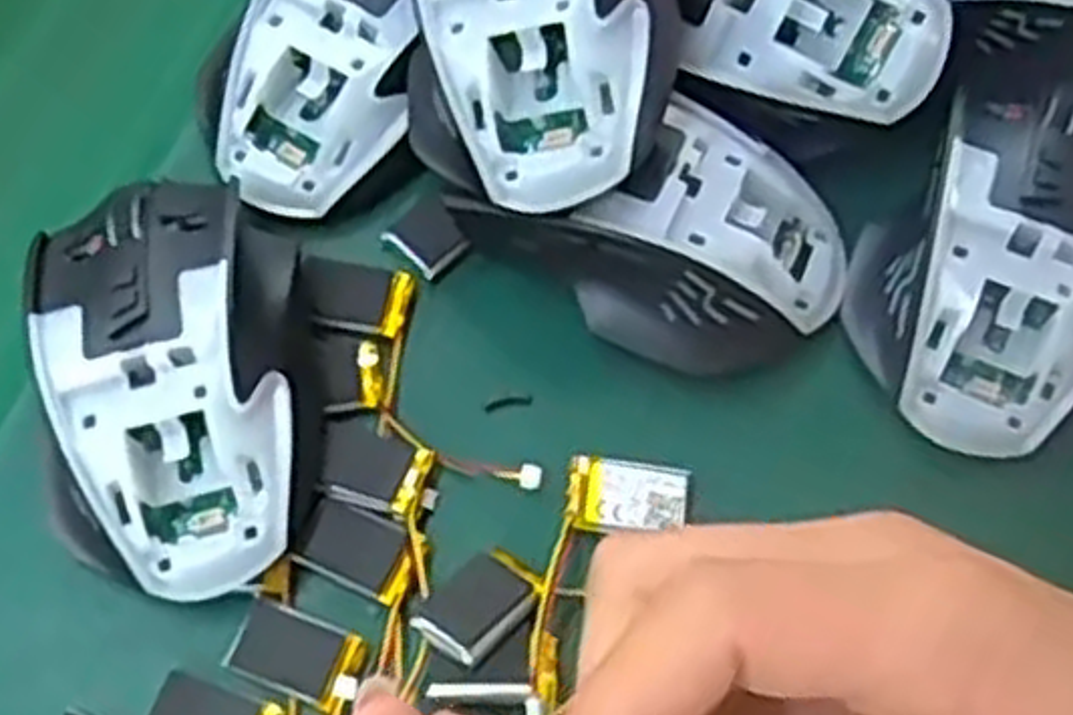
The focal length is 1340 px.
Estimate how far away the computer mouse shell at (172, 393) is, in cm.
35.6
